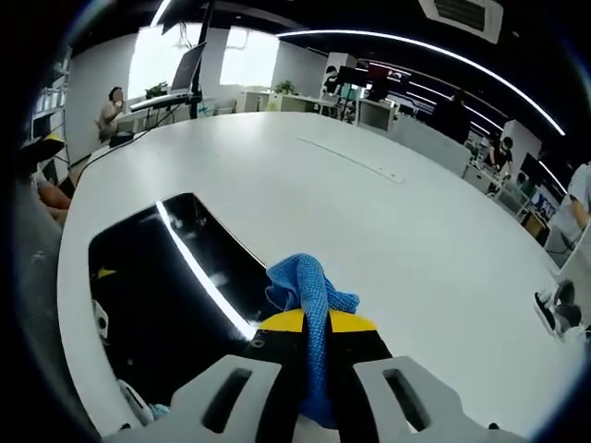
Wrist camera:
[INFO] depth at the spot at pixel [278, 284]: 124 mm.
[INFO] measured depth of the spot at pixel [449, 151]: 741 mm.
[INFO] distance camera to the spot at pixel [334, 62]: 4951 mm.
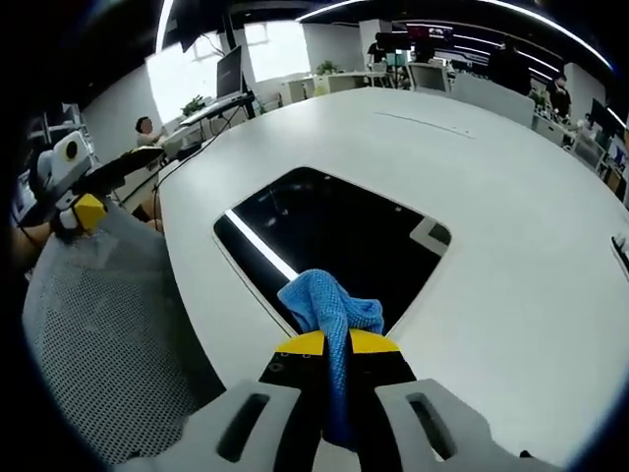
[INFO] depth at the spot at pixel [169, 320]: 160 mm.
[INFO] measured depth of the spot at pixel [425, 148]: 304 mm.
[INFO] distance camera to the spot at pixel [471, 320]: 116 mm.
